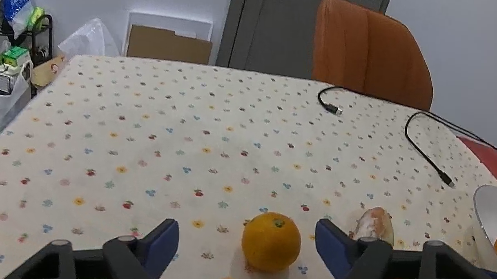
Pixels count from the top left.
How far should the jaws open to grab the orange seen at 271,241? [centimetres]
3.7 cm.

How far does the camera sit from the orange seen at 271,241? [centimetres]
17.8 cm.

